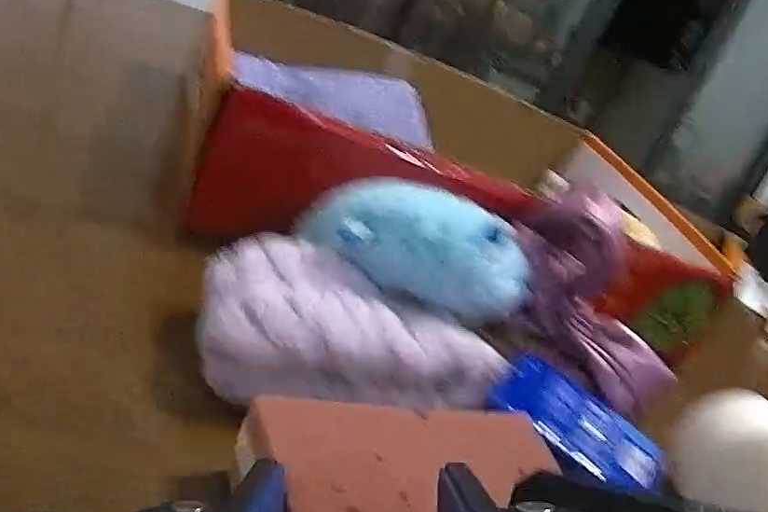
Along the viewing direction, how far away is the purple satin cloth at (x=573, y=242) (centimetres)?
28.6 centimetres
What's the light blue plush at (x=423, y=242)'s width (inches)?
1.6 inches
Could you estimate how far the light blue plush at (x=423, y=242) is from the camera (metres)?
0.238 metres
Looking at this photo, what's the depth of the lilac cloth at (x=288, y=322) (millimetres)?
213 millimetres
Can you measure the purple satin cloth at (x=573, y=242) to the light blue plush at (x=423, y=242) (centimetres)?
8.4 centimetres
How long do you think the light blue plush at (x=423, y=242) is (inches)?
3.4 inches
